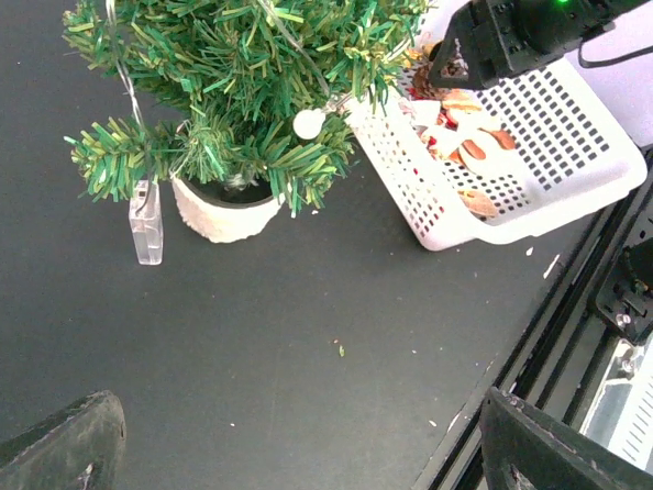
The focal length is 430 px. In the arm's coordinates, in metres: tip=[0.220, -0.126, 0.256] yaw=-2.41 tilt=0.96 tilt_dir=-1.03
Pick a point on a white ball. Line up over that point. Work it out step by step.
White ball: at (309, 123)
Spot straight below the gripper: (212, 468)
Gap right in the picture ≈ 0.018 m
Gap up in the picture ≈ 0.160 m
Picture right, in the arm's axes = (cos(yaw), sin(yaw)) = (cos(-2.41), sin(-2.41)) = (-0.744, -0.668)
Picture up, in the arm's axes = (-sin(yaw), cos(yaw)) = (0.668, -0.744)
Move = gap right * picture right + gap up * picture up = 0.018 * (-0.744, -0.668) + 0.160 * (0.668, -0.744) = (0.093, -0.131) m
Target = tip + move = (0.220, -0.126) + (0.093, -0.131) = (0.313, -0.257) m
Length of the move = sqrt(0.093^2 + (-0.131)^2) = 0.161 m
Lined up already (within 0.02 m)? 0.161 >= 0.02, so no
